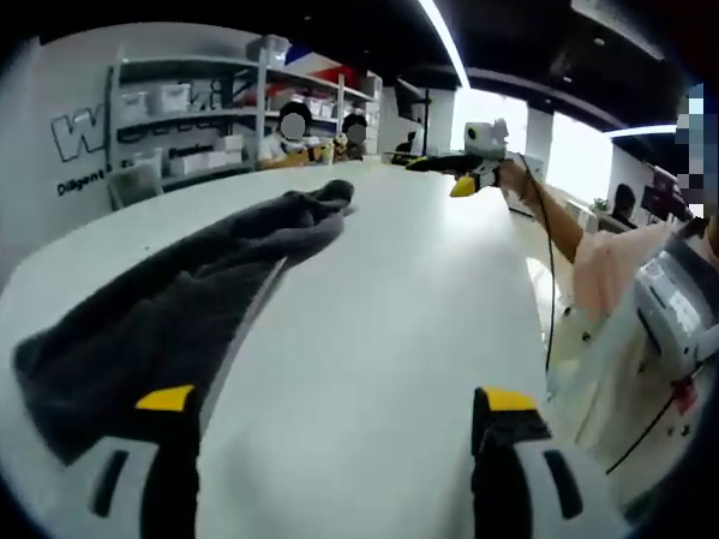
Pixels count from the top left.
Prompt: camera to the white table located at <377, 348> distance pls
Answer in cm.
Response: roughly 21.2 cm

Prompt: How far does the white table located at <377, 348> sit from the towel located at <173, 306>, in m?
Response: roughly 0.207 m

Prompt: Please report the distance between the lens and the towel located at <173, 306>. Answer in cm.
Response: roughly 20.4 cm

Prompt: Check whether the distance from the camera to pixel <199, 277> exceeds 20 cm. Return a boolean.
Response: true

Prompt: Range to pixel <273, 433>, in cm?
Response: roughly 13.2 cm

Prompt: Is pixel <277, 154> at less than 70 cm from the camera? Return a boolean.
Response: false

